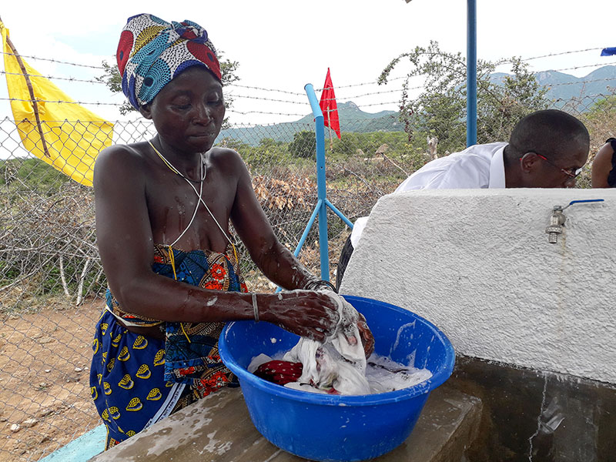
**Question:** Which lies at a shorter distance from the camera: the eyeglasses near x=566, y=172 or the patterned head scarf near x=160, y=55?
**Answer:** patterned head scarf

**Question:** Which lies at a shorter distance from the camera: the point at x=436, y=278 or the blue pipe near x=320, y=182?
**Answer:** point at x=436, y=278

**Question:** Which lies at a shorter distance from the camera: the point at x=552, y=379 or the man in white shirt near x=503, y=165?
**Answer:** point at x=552, y=379

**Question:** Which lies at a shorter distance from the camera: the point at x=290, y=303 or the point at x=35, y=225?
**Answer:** point at x=290, y=303

